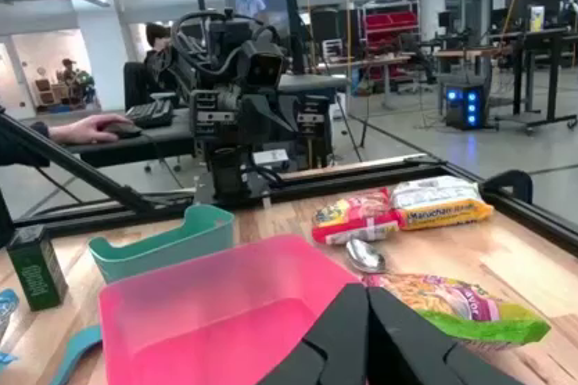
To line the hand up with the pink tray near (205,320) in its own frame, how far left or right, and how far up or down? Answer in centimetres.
left 12.7cm; down 18.1cm

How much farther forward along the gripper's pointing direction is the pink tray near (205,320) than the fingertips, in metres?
about 0.282m

